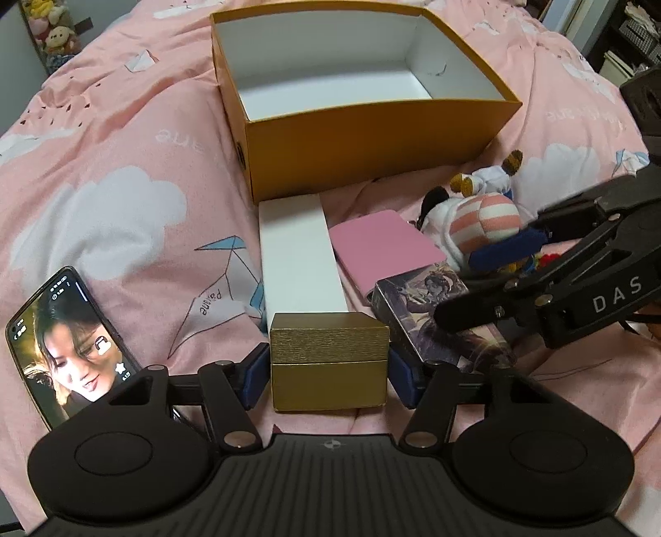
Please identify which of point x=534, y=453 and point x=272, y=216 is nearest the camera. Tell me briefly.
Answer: Point x=534, y=453, I think.
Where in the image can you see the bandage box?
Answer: The camera can't see the bandage box from here.
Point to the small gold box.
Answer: x=329, y=363
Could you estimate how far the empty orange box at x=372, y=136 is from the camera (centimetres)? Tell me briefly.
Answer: Close to 24.2 centimeters.
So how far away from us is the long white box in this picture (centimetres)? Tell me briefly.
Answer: 25.2 centimeters.
